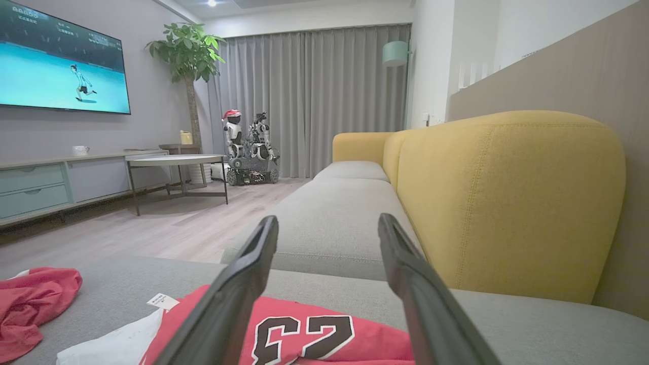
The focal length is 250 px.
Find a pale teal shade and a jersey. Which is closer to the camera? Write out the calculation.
Pale teal shade: at (395, 48), depth ~ 282.8 cm
Jersey: at (298, 333), depth ~ 22.2 cm
Comparison: 22.2 < 282.8
Closer to the camera: jersey
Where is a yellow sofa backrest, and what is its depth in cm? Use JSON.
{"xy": [510, 186], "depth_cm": 46.2}
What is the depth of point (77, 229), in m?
1.741
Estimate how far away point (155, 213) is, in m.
2.141
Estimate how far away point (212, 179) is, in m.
3.663
